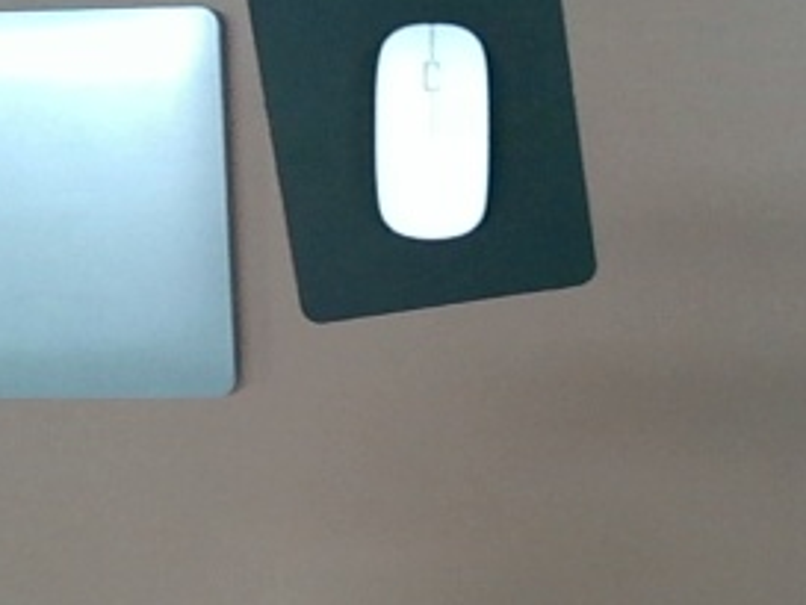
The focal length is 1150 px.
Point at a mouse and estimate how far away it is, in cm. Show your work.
Location: (435, 78)
Edge pixels: (432, 25), (432, 240)
Apparent size = 240 - 25 = 215 px
Real size ≈ 11.2 cm
Depth = focal length * real size / apparent size = 1150 * 11.2 / 215 = 59.9 cm
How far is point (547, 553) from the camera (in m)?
0.66
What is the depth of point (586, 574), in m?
0.66
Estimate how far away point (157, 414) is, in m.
0.65
